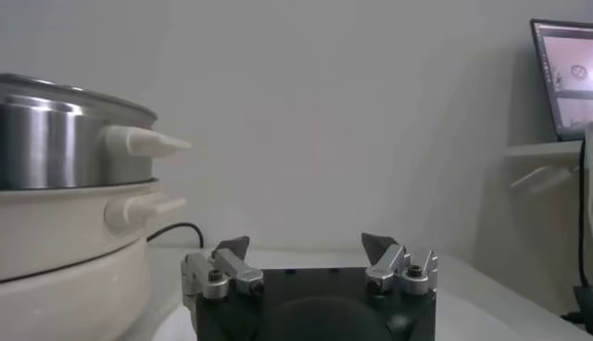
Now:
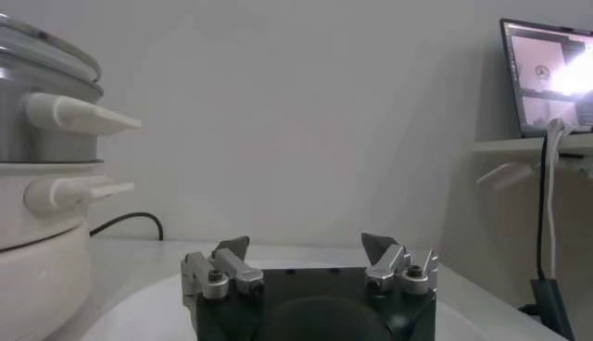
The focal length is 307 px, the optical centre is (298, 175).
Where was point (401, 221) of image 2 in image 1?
[433, 228]
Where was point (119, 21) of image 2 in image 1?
[162, 48]
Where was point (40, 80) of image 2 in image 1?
[113, 114]
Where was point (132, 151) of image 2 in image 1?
[174, 166]
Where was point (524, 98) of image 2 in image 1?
[560, 100]
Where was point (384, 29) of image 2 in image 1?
[410, 38]
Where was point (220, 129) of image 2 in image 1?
[254, 142]
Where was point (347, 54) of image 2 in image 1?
[374, 65]
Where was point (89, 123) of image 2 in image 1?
[152, 149]
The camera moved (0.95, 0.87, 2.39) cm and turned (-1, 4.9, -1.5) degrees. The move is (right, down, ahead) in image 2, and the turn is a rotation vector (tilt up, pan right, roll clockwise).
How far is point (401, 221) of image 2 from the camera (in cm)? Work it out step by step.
Match in image 1: (433, 228)
Lens distortion: small
Corrected for the turn = (433, 228) rotated by (1, -4.9, 1.5) degrees = (401, 224)
Shift in y = 224 - 221 = 3 px, too small to triangulate
Depth ~ 66.4 cm
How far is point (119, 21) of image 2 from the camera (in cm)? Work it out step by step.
Match in image 1: (162, 48)
Lens distortion: small
Corrected for the turn = (162, 48) rotated by (1, -4.9, 1.5) degrees = (132, 32)
Shift in x = 132 - 119 = 13 px
Pixels from centre = 132 - 298 = -166 px
Depth = (focal length * move right - pixels from centre * move ahead) / shift = (307 * 0.95 - (-166) * 2.39) / 13 = (291.65 - (-396.74)) / 13 = 688.39 / 13 = 53.0 cm
